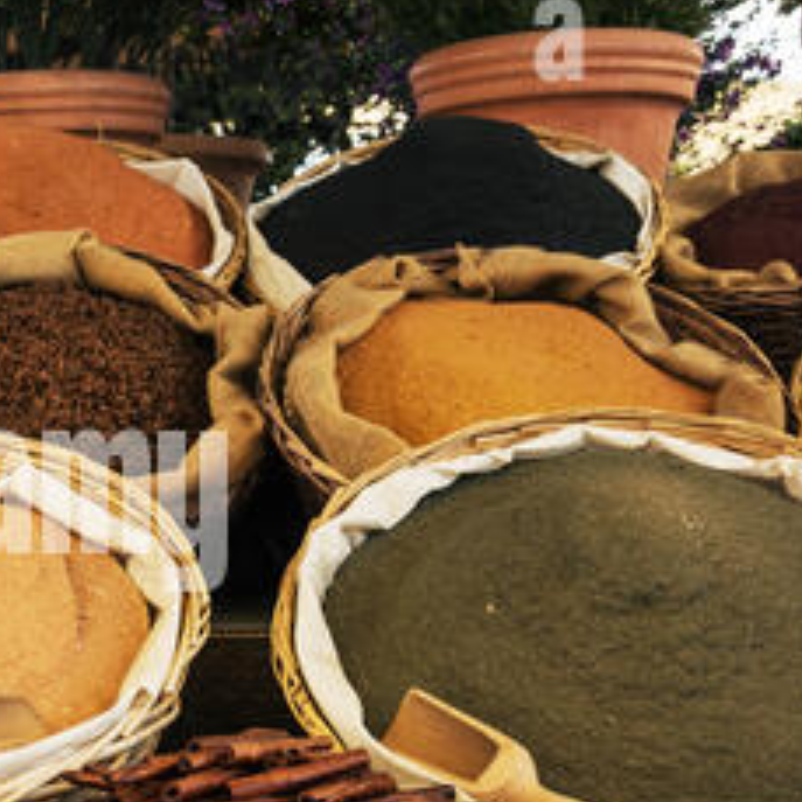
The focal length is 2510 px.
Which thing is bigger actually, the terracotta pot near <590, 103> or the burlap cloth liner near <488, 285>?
In the comparison of the terracotta pot near <590, 103> and the burlap cloth liner near <488, 285>, the larger is the burlap cloth liner.
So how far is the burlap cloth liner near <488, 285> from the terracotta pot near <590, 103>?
The distance of the burlap cloth liner near <488, 285> from the terracotta pot near <590, 103> is about 0.58 m.
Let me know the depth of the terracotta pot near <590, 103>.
The z-distance from the camera to the terracotta pot near <590, 103> is 2.94 m.
